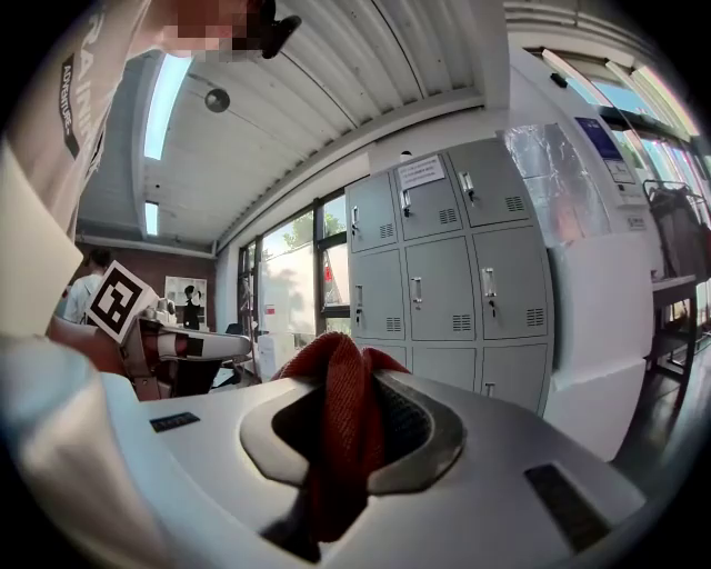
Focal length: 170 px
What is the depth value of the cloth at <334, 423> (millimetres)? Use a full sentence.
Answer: The camera sees the cloth at <334, 423> at a depth of 57 millimetres.
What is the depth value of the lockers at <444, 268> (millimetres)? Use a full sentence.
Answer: The camera sees the lockers at <444, 268> at a depth of 651 millimetres.
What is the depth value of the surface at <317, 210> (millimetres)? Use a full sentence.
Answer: The camera sees the surface at <317, 210> at a depth of 2152 millimetres.
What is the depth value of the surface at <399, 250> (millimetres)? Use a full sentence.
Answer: The camera sees the surface at <399, 250> at a depth of 764 millimetres.
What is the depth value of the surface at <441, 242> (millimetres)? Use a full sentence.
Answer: The camera sees the surface at <441, 242> at a depth of 663 millimetres.
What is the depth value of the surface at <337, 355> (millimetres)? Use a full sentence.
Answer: The camera sees the surface at <337, 355> at a depth of 71 millimetres.
